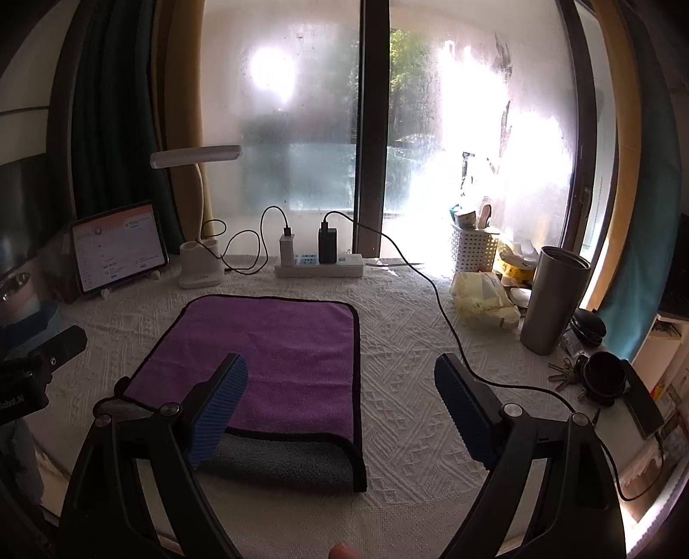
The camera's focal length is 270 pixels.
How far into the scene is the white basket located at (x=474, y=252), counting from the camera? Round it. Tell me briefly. Close to 51 cm.
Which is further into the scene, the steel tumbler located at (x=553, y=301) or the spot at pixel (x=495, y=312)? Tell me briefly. I think the spot at pixel (x=495, y=312).
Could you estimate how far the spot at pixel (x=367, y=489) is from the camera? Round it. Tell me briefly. The spot at pixel (x=367, y=489) sits about 18 cm away.
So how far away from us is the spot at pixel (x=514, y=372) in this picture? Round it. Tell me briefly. I'd estimate 29 cm.
